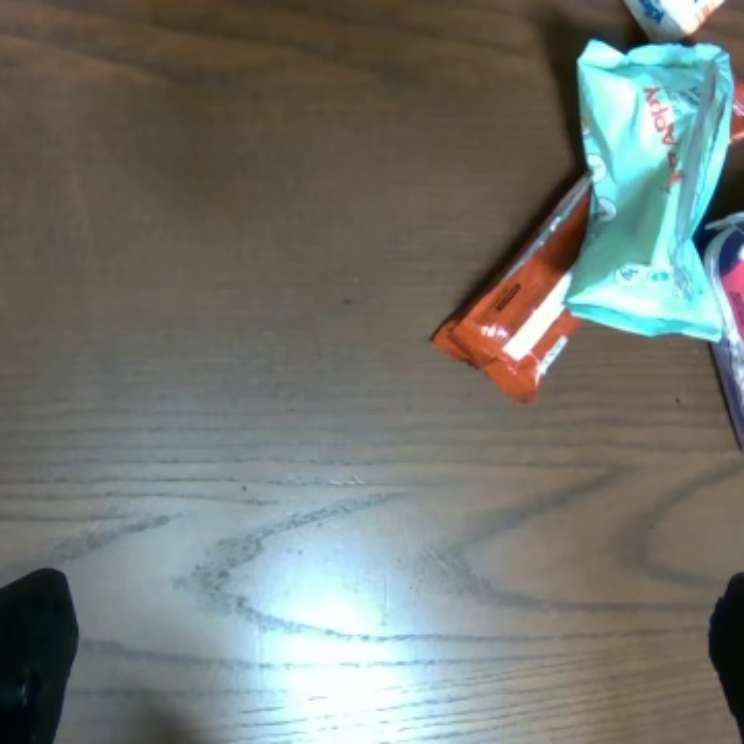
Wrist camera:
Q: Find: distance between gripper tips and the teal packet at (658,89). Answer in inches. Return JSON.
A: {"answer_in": 9.5}
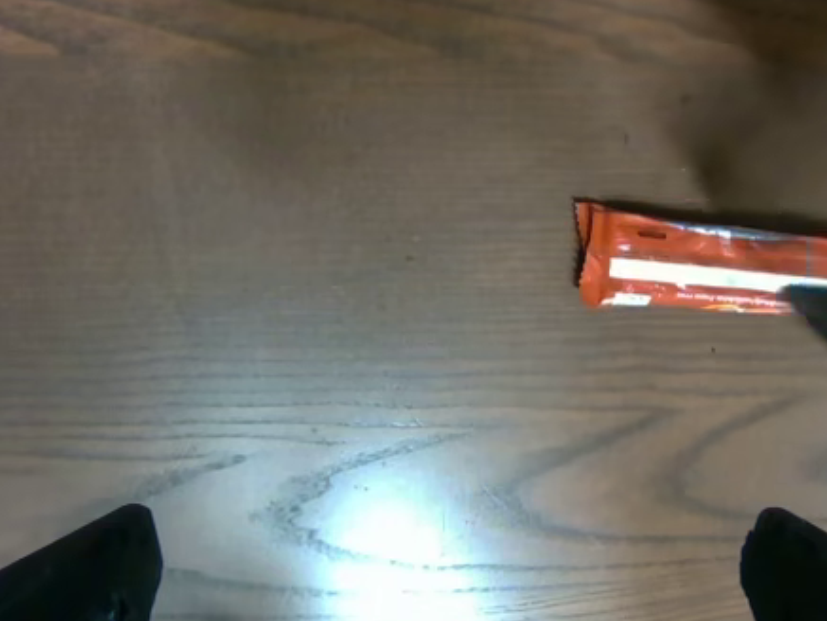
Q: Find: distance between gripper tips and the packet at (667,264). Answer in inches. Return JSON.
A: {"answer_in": 9.9}
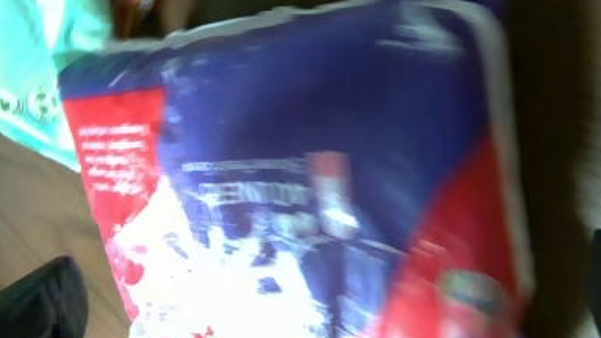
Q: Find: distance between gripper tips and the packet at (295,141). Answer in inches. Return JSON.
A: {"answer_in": 1.1}
